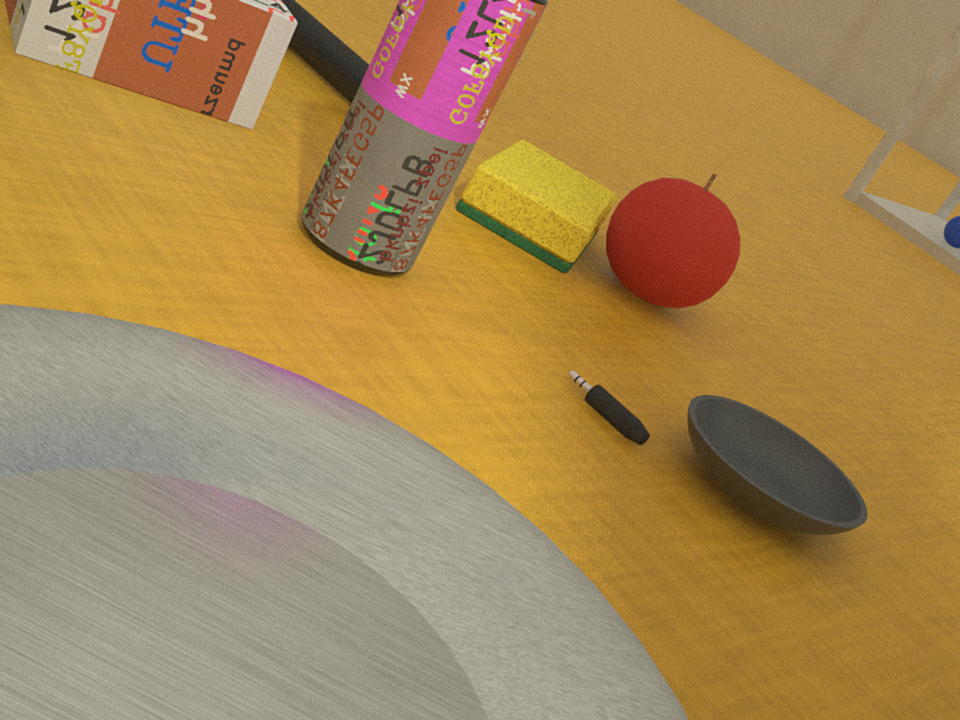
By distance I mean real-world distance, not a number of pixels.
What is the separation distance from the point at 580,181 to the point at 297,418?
38.2 cm

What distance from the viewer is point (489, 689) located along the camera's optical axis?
0.913 feet

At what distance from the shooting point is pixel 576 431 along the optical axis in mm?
442

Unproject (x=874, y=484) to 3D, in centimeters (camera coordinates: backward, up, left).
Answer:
(-55.5, -6.2, -19.5)

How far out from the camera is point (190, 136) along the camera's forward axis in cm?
51.2

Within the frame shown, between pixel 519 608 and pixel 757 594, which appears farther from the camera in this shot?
pixel 757 594

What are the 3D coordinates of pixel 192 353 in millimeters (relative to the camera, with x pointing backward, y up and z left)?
(-325, 2, 83)

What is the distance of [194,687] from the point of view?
0.236 metres

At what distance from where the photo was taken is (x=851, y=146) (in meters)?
1.996

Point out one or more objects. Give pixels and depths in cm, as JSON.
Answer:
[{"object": "plug", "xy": [612, 410], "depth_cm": 45.9}, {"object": "sponge", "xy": [537, 204], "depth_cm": 59.3}]

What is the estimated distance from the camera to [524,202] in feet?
1.949

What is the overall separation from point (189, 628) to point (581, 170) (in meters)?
0.629

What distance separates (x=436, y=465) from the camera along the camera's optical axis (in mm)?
338

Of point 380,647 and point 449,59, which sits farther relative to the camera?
point 449,59

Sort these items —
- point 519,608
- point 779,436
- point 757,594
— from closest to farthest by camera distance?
point 519,608, point 757,594, point 779,436

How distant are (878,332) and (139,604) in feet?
2.325

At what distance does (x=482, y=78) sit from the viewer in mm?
438
